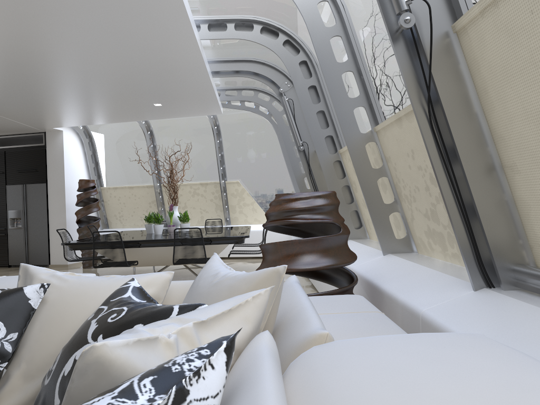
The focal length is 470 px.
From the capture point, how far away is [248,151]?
10.2 metres

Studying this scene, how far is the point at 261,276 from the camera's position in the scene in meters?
1.42

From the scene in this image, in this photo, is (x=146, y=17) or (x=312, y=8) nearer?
(x=312, y=8)

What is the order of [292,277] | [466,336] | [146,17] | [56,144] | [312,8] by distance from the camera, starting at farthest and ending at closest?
1. [56,144]
2. [146,17]
3. [312,8]
4. [292,277]
5. [466,336]

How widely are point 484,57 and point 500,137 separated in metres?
0.35

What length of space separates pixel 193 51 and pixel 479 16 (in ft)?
12.7

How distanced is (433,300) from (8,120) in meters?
8.74

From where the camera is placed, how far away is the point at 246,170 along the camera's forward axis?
33.8ft

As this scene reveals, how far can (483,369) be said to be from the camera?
32.4 inches

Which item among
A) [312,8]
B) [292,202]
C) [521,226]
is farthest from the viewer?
[312,8]

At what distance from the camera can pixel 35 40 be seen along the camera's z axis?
4.72 m

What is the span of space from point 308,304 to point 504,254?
1.15 m

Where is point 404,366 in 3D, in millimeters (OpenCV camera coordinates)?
(247, 302, 860)

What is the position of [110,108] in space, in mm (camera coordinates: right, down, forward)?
(-2726, -1600, 7992)

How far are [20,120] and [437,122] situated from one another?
8.55 metres

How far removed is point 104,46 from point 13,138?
7.16 meters

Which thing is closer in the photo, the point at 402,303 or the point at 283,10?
the point at 402,303

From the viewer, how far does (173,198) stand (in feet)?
25.4

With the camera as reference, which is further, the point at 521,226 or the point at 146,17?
the point at 146,17

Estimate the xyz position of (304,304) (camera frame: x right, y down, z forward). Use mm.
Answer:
(105, 315, 1443)

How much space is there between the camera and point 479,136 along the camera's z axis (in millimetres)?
2100

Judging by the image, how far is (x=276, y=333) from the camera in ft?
4.71

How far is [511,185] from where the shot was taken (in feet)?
6.73
